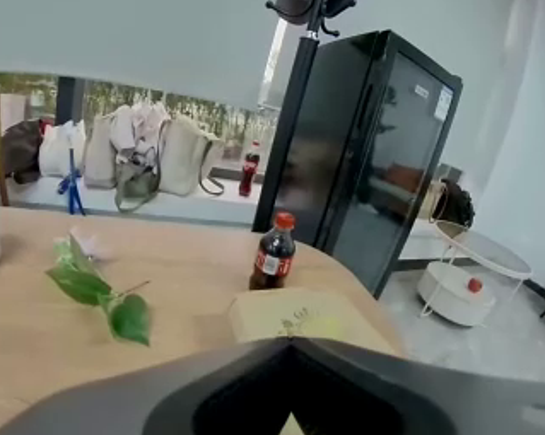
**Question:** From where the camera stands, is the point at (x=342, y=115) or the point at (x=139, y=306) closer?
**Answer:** The point at (x=139, y=306)

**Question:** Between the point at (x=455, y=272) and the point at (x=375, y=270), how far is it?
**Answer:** 88.7 cm

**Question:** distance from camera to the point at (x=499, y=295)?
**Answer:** 157.8 cm

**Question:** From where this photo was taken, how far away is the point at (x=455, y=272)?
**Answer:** 136.6 cm

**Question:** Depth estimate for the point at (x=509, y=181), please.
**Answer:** 169.3 cm

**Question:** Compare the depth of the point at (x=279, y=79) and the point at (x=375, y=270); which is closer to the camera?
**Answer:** The point at (x=375, y=270)

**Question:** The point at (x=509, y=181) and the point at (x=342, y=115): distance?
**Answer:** 210.0 cm

